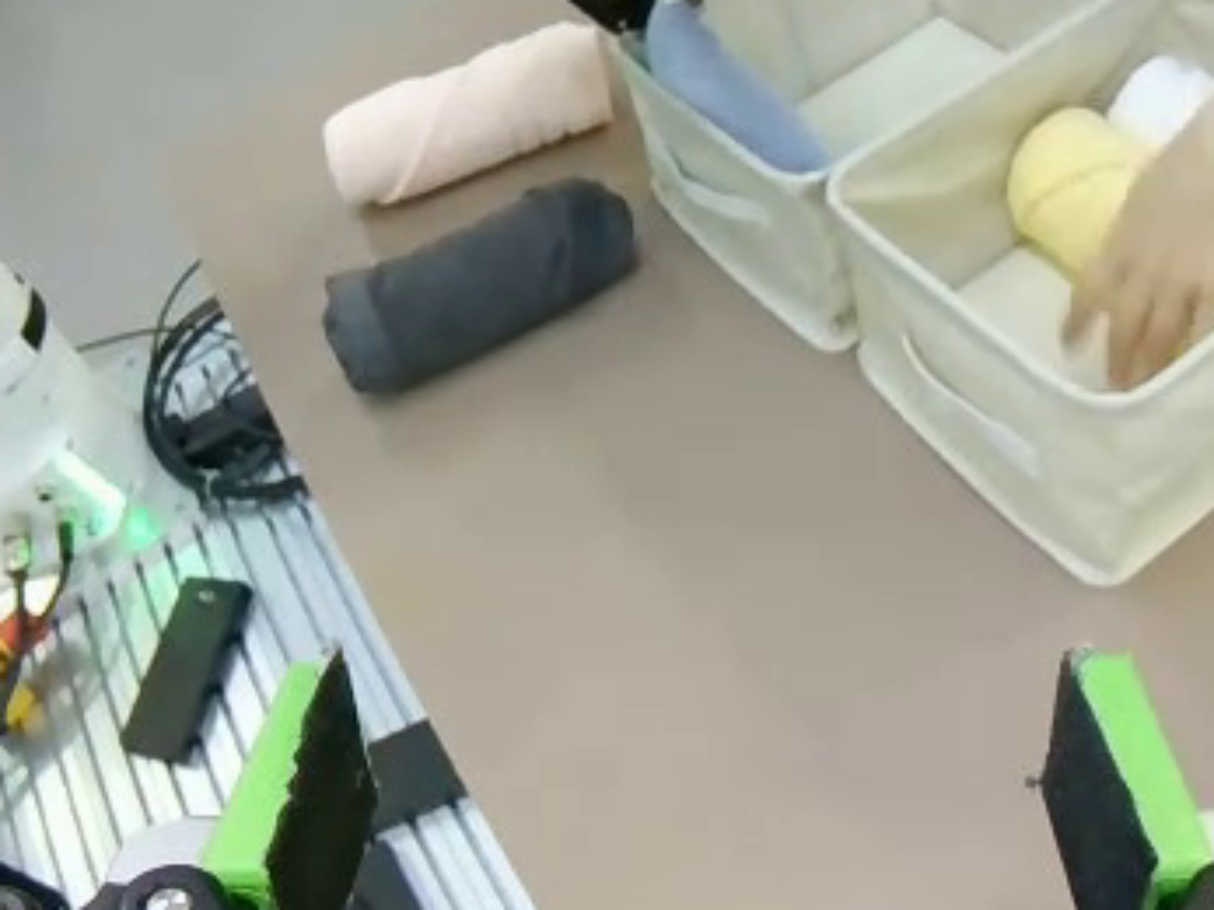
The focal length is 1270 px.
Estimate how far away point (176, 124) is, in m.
2.82
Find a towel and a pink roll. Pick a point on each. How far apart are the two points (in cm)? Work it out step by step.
Towel: at (435, 309), depth: about 78.3 cm
Pink roll: at (425, 134), depth: about 90.9 cm
Gap across the image: about 13.5 cm
Depth gap = 90.9 - 78.3 = 12.6 cm
Straight-line distance = sqrt(gap across the image^2 + depth gap^2) = sqrt(13.5^2 + 12.6^2) = 18.5 cm
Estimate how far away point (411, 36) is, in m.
1.11
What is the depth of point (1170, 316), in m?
0.57
